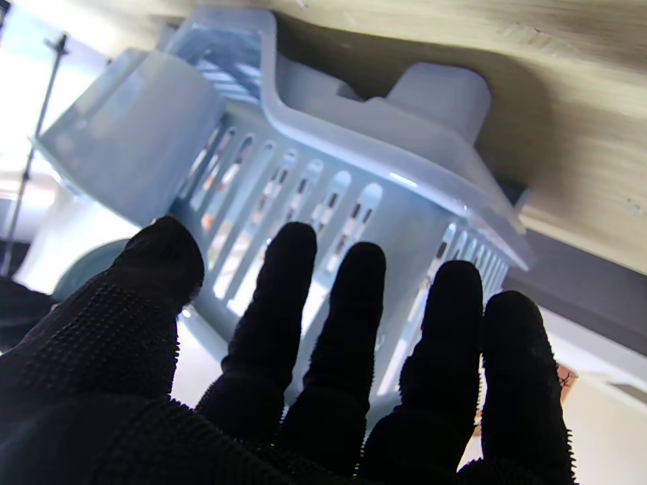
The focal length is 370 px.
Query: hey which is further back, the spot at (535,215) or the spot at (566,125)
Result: The spot at (535,215).
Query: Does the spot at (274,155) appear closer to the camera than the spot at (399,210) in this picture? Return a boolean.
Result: False
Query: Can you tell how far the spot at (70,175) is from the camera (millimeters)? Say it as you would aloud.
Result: Two hundred thirteen millimetres.
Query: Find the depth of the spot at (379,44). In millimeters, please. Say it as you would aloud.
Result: Two hundred seven millimetres.
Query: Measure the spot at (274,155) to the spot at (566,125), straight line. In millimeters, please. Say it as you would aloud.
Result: One hundred sixty millimetres.
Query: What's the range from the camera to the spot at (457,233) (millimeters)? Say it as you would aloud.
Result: Two hundred thirteen millimetres.
